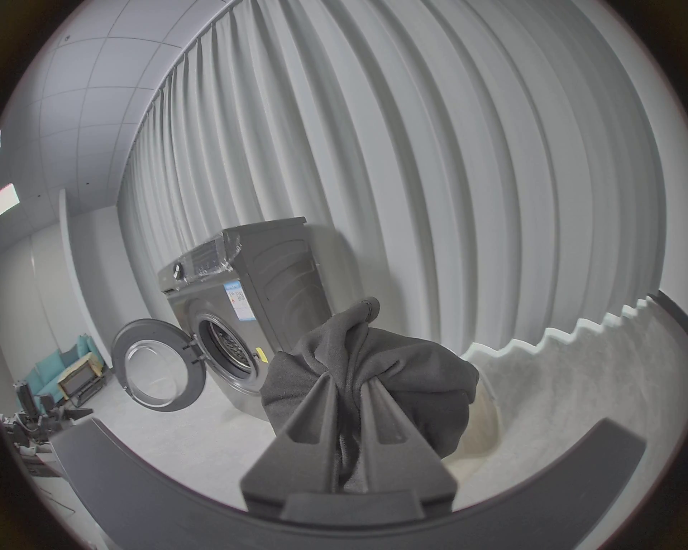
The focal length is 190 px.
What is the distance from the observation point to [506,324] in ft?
2.202

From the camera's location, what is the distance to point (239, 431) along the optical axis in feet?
2.250

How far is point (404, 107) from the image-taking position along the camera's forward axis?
53.9cm

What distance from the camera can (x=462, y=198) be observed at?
606mm

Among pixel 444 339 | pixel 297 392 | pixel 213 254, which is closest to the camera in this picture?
pixel 297 392

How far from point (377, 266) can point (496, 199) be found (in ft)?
1.846

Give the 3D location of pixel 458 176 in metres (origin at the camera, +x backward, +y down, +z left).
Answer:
(-0.583, -0.369, -0.424)

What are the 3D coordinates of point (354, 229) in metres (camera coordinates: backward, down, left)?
(-0.772, -0.193, -0.039)

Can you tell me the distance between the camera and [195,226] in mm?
1136

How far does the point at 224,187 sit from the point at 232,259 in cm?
92.8

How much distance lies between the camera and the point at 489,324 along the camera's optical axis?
0.723m

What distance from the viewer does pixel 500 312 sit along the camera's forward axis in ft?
2.200

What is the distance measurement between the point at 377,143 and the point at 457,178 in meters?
0.338

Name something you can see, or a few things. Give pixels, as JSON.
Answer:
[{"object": "bunched cloth", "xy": [401, 372]}]

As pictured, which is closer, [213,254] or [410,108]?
[213,254]

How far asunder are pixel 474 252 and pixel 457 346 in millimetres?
468

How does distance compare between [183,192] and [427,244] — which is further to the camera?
[183,192]

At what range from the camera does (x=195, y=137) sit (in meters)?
0.900
